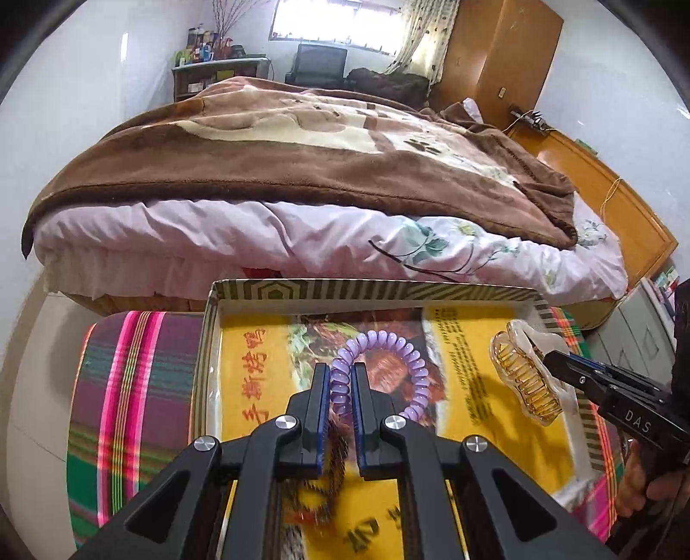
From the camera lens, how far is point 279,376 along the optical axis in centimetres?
17.2

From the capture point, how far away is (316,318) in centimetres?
20.7

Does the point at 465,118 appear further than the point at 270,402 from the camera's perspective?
Yes

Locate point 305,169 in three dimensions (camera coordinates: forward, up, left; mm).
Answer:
(448, 246, 67)

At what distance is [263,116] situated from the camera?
548mm

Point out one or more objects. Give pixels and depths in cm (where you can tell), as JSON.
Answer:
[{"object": "lilac spiral hair tie", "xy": [388, 371]}, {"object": "box", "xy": [345, 289], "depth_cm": 20.0}]

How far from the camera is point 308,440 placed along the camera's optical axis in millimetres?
75

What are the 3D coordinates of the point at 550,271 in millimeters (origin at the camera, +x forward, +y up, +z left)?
(495, 72, -508)

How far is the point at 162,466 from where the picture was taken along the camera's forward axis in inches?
4.55

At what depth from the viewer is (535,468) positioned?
149mm

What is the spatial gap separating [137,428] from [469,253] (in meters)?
0.487

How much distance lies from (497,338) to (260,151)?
0.533 meters

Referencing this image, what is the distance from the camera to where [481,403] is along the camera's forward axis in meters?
0.183

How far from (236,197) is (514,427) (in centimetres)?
45.2

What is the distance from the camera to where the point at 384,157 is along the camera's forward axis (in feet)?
1.871

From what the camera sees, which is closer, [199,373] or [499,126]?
[199,373]

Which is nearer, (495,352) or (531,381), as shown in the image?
(531,381)

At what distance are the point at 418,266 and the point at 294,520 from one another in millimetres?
374
